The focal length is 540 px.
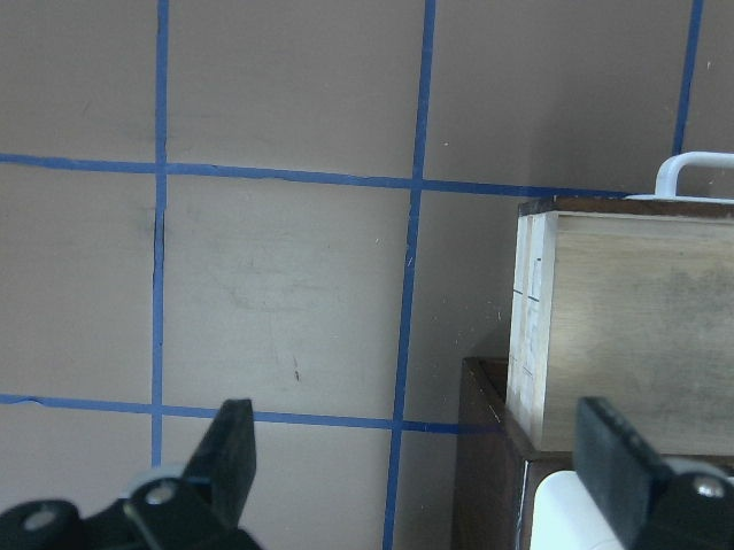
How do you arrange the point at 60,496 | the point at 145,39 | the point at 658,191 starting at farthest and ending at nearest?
the point at 60,496 → the point at 145,39 → the point at 658,191

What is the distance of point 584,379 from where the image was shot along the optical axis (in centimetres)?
39.4

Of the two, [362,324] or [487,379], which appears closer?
[487,379]

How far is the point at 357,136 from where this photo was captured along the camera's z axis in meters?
0.499

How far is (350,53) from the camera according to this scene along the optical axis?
1.607 ft

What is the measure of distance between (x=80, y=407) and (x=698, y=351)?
0.554 metres

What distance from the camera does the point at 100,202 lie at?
511 millimetres

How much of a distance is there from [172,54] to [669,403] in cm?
50.9

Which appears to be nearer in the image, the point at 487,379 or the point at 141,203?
the point at 487,379

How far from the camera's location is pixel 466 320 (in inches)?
20.50

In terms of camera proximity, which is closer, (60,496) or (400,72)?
(400,72)

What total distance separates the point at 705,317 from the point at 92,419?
1.823 ft

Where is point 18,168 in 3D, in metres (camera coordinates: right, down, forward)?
(-0.327, -0.100, 0.507)

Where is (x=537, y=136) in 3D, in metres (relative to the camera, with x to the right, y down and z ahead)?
(0.158, -0.129, 0.497)

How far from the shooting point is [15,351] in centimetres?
53.1

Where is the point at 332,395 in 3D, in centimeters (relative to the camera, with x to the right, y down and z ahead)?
(-3.4, 11.9, 53.3)

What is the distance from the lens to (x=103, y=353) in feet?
1.740

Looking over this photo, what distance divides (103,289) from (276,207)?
0.186 m

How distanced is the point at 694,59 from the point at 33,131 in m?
0.614

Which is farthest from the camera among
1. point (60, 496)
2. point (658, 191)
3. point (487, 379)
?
point (60, 496)

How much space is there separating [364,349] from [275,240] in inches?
5.38

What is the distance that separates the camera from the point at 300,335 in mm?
525

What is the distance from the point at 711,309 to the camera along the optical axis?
0.390 meters
